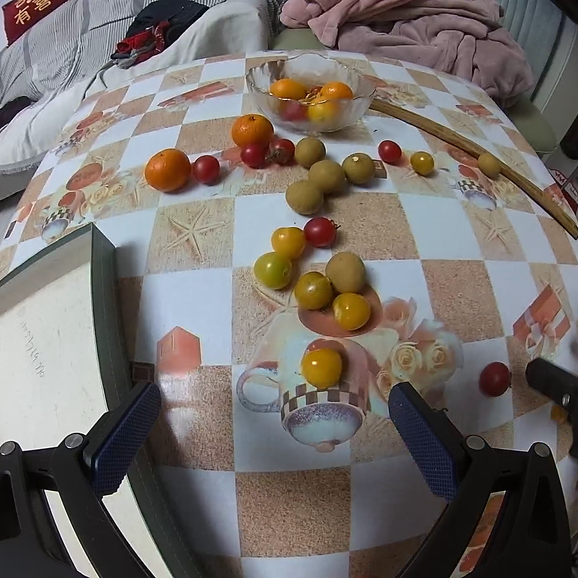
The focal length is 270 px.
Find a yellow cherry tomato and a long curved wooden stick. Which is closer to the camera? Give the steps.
Yellow cherry tomato: pixel (320, 366), depth ~ 14.1 cm
Long curved wooden stick: pixel (431, 127), depth ~ 22.3 cm
Compare the depths: 14.1 < 22.3
Closer: yellow cherry tomato
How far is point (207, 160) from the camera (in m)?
0.194
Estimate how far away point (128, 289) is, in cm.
17.8
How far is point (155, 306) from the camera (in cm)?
17.2
